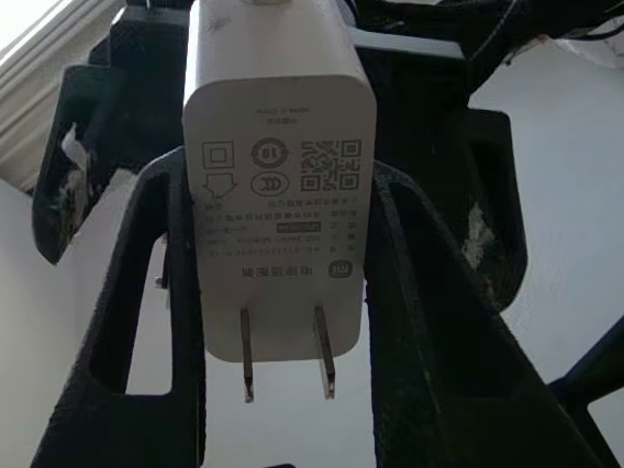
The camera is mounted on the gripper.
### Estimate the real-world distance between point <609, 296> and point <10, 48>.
204 cm

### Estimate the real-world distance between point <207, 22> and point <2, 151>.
284 cm

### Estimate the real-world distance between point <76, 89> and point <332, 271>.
12 cm

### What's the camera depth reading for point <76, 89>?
21 cm

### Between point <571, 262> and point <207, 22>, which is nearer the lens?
point <207, 22>

